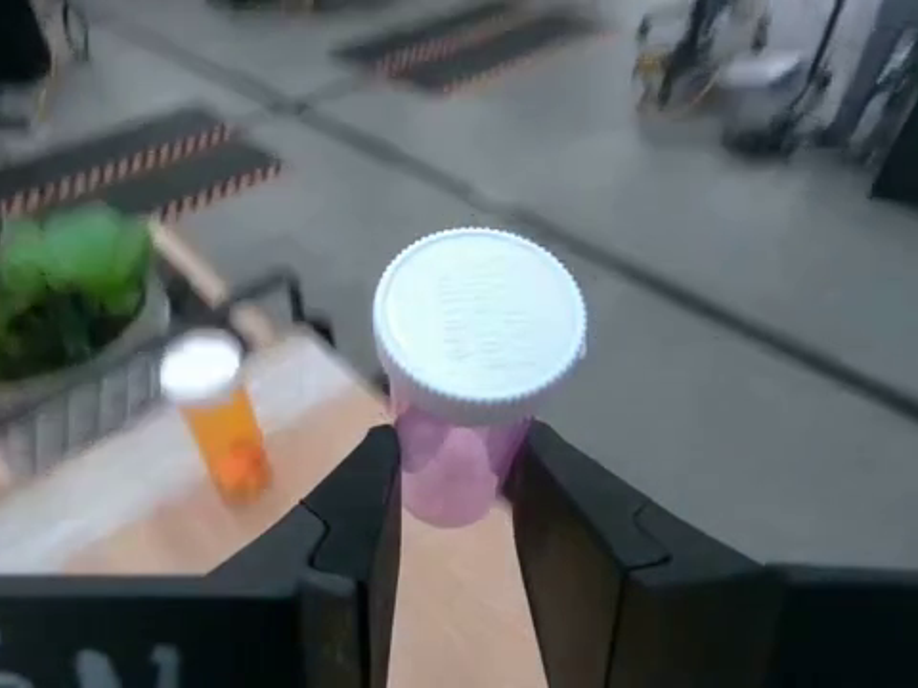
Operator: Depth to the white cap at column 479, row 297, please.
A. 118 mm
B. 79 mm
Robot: B
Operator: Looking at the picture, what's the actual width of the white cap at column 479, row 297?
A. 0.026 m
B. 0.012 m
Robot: A
